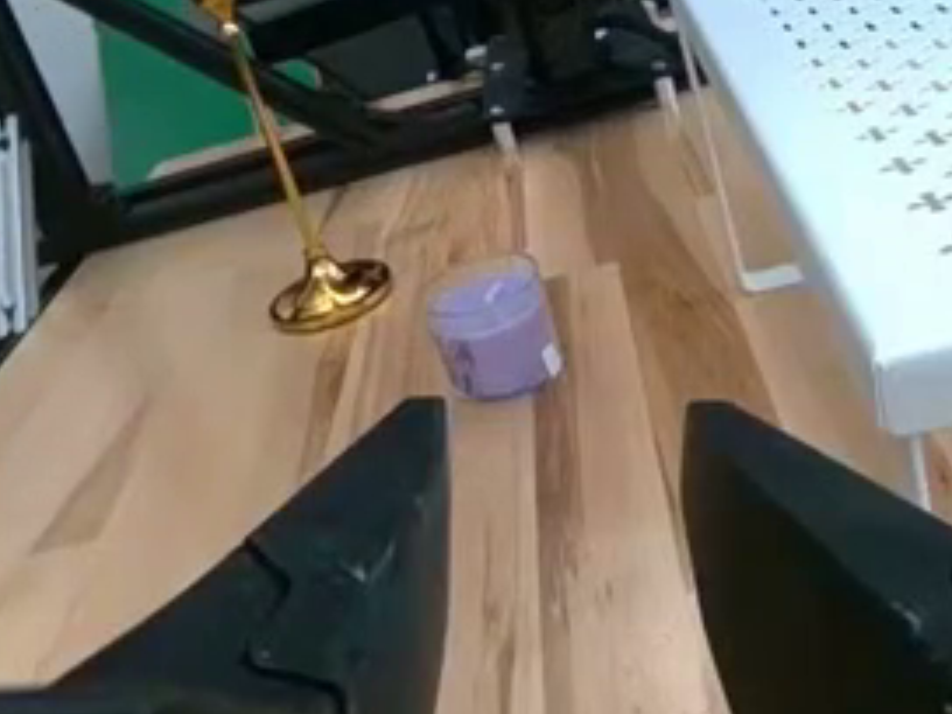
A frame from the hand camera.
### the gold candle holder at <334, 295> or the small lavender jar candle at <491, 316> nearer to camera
the small lavender jar candle

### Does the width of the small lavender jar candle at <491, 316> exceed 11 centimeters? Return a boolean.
false

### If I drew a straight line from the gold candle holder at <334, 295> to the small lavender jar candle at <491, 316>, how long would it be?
16.4 centimeters

